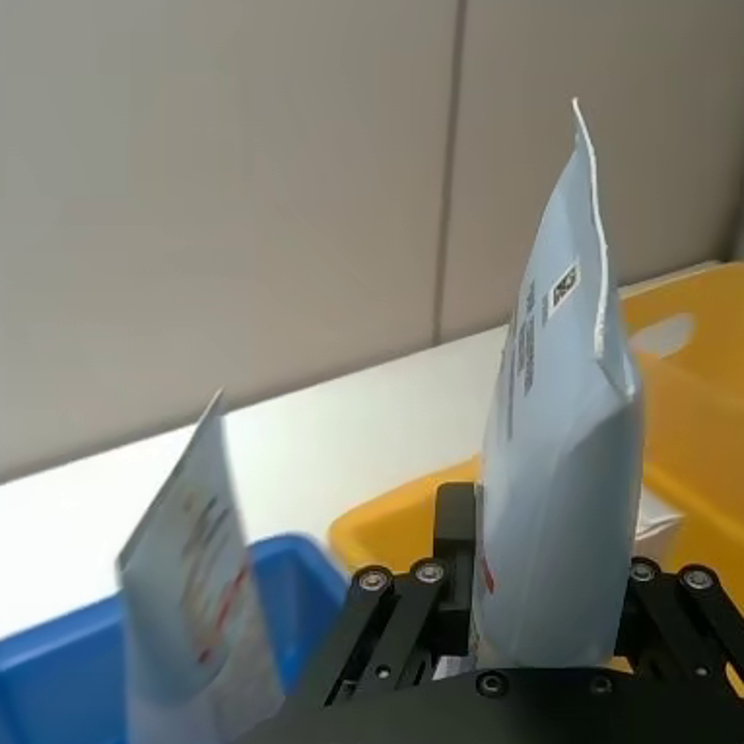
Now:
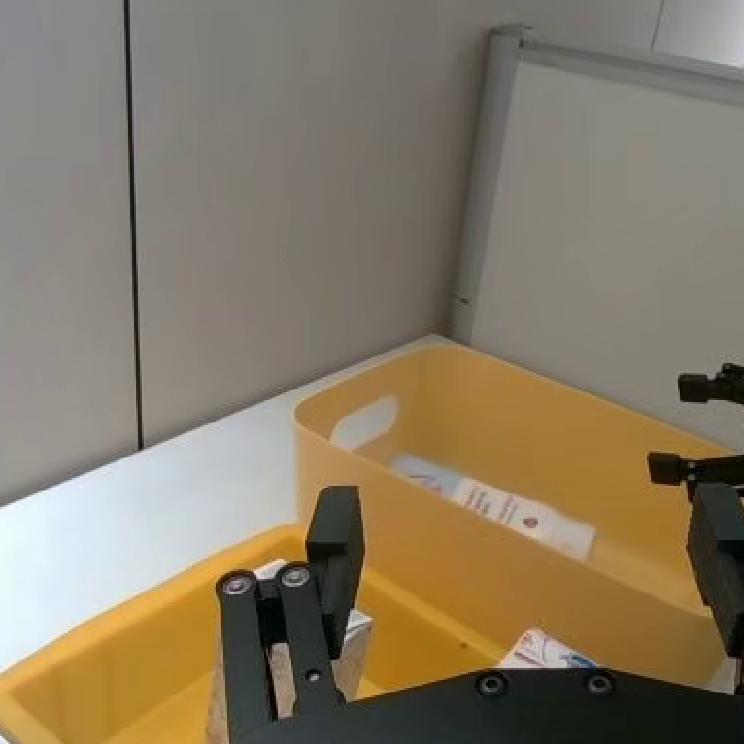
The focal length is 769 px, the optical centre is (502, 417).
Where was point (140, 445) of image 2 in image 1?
[436, 340]
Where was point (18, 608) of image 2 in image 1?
[339, 468]
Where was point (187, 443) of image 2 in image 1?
[477, 343]
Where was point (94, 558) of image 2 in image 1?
[400, 434]
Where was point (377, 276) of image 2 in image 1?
[668, 192]
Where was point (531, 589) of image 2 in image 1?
out of view
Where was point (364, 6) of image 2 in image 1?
out of view
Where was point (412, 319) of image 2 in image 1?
[695, 242]
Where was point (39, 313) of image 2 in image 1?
[371, 202]
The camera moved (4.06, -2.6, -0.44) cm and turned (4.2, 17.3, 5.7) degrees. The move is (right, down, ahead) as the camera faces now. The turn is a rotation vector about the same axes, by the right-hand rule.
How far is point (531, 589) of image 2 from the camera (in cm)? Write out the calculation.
Match in image 1: out of view, so can't triangulate
Depth ≈ 40.7 cm
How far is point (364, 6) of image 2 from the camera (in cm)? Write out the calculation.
Match in image 1: out of view, so can't triangulate
Depth ≈ 62.6 cm
